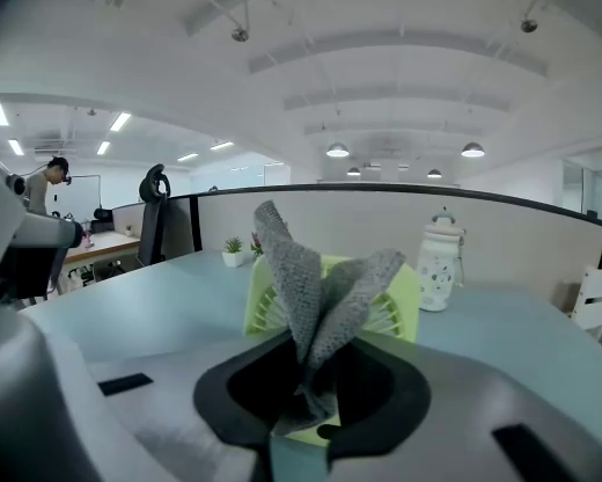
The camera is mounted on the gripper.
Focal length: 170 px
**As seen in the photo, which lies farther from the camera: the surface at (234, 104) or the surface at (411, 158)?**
the surface at (411, 158)

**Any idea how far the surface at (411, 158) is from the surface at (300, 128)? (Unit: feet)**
~12.1 ft

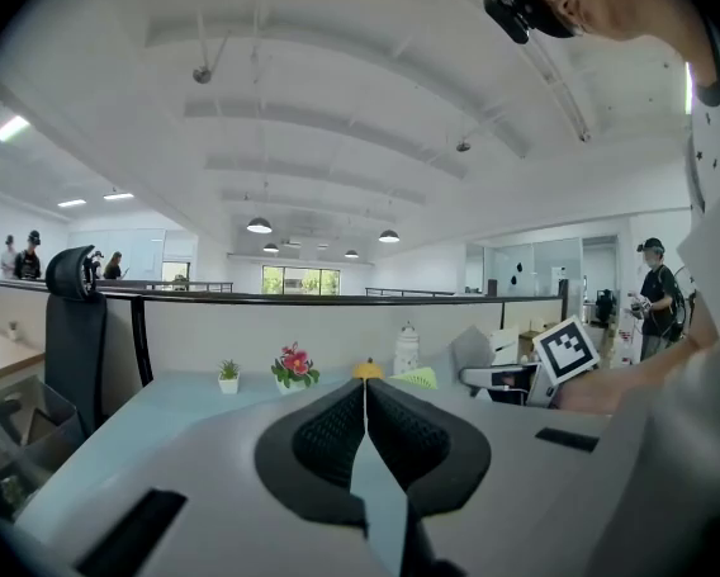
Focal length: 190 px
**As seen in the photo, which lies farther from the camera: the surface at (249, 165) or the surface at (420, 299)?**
the surface at (249, 165)

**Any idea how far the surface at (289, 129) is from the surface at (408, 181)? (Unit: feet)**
~9.2 ft

